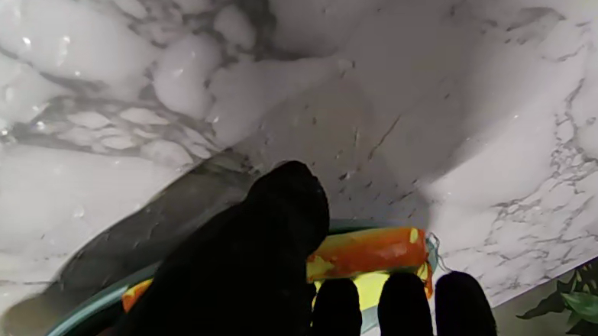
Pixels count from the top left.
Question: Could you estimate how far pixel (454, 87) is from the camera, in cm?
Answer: 13.3 cm

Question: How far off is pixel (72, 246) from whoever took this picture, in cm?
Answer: 13.8 cm

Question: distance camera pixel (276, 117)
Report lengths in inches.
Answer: 4.7 in

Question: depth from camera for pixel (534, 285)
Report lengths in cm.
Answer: 42.6 cm

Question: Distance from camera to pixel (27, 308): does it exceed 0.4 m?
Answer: no

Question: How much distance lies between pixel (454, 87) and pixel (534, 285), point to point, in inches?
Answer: 15.2 in

